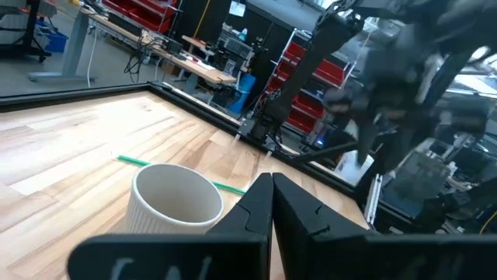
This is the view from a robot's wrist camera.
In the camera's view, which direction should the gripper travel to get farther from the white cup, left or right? Right
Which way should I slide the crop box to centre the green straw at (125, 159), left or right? Left
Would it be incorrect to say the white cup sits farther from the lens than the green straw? Yes
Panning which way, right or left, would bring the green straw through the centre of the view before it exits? Left
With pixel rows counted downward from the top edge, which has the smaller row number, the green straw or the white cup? The green straw
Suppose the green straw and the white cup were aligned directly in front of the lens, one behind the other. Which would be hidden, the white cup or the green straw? The green straw
